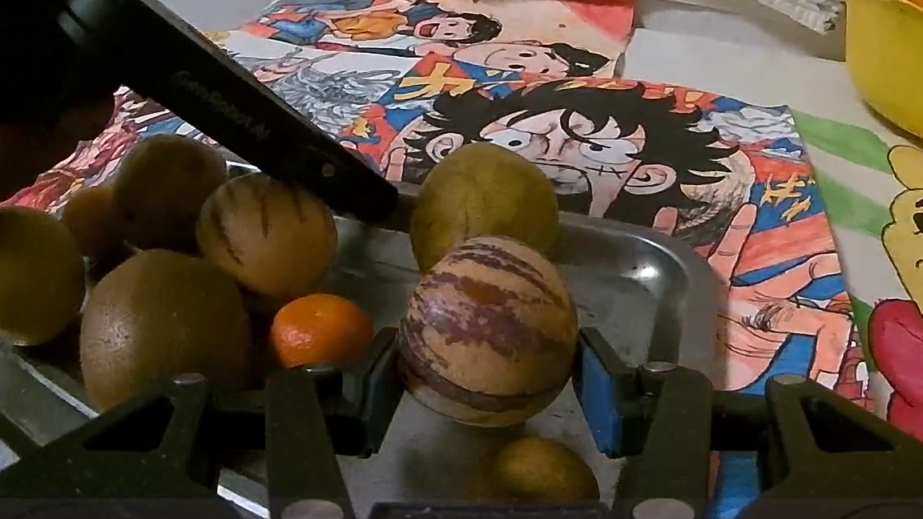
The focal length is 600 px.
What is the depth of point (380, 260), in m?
0.243
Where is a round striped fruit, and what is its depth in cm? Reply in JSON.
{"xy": [489, 323], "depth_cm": 11.9}
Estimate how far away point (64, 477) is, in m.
0.052
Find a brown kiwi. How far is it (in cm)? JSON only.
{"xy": [163, 316], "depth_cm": 14.9}
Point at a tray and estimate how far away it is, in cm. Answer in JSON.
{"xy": [640, 287], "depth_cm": 22.7}
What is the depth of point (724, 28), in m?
0.494
